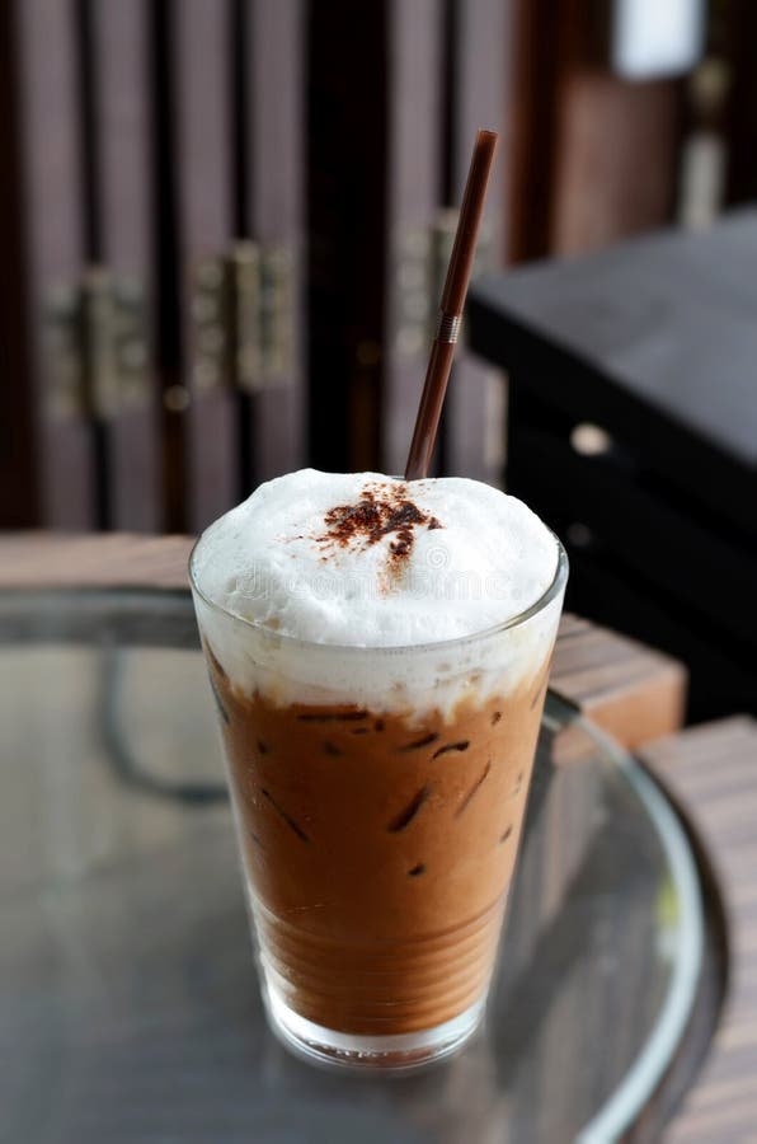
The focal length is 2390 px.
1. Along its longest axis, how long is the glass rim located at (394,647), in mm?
Looks like 82 millimeters.
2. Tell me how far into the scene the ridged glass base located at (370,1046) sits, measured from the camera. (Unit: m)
It's about 0.648 meters away.
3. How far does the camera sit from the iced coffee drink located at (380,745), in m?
It's 0.576 meters away.
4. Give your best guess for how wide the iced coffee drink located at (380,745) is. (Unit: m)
0.076 meters
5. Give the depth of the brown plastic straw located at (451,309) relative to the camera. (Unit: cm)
Roughly 59.6 centimeters from the viewpoint.
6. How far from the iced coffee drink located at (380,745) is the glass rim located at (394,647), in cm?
About 2.9 centimeters.
